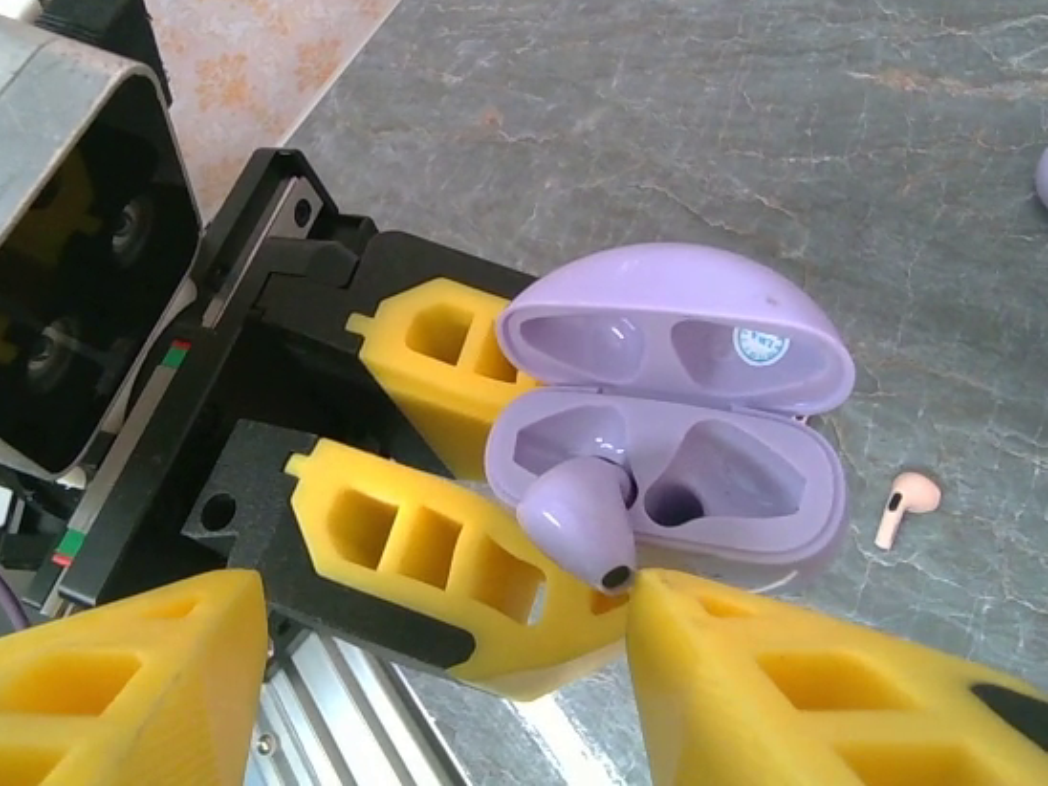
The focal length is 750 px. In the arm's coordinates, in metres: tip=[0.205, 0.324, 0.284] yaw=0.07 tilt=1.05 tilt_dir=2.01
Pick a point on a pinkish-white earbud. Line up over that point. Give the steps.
Pinkish-white earbud: at (911, 505)
Going straight down, the gripper lands at: (509, 615)
Gap right in the image ≈ 0.051 m
Gap up in the image ≈ 0.059 m
Image right, in the arm's axes = (cos(yaw), sin(yaw)) = (cos(0.07), sin(0.07)) = (0.998, 0.070)
Image up, in the arm's axes = (-sin(yaw), cos(yaw)) = (-0.070, 0.998)
Move = gap right × image right + gap up × image up = 0.051 × (0.998, 0.070) + 0.059 × (-0.070, 0.998) = (0.047, 0.062) m
New position = tip + move = (0.205, 0.324) + (0.047, 0.062) = (0.252, 0.386) m
Distance to move = √(0.047² + 0.062²) = 0.078 m
Lined up before moving (within 0.02 m)? 0.078 ≥ 0.02, so no
